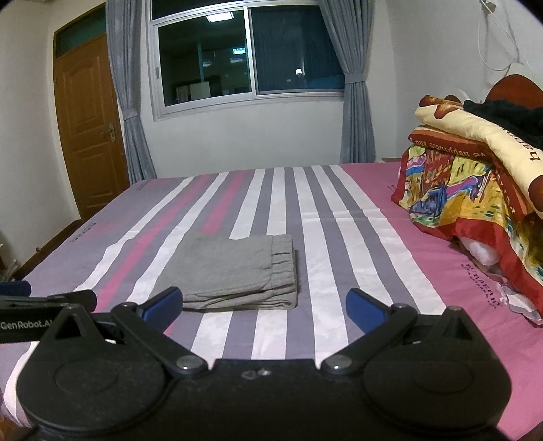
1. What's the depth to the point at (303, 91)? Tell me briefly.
Depth: 189.7cm.
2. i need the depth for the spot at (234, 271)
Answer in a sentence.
It's about 54.3cm away.
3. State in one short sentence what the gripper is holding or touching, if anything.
The gripper isn't holding anything.
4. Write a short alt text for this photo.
Robot gripper facing folded grey cloth on striped fabric
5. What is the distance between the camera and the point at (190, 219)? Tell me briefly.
Approximately 86.8cm.
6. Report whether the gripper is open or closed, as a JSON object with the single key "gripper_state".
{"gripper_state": "open"}
